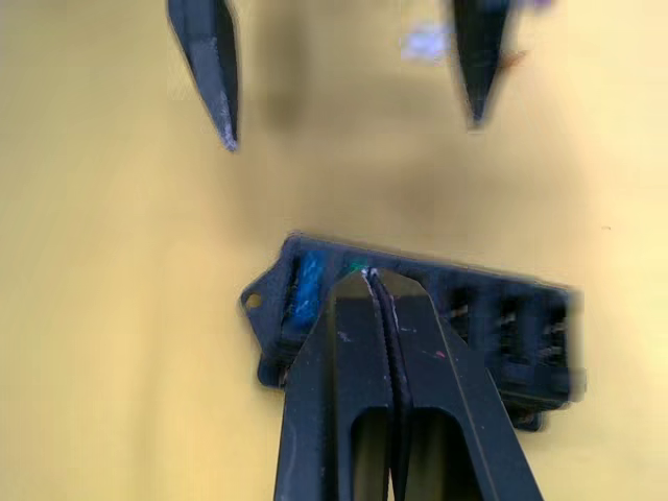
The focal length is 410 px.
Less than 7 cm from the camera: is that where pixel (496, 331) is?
Nope.

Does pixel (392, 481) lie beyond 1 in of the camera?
Yep.

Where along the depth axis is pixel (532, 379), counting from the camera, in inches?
4.6 in.

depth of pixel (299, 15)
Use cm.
18.4 cm.

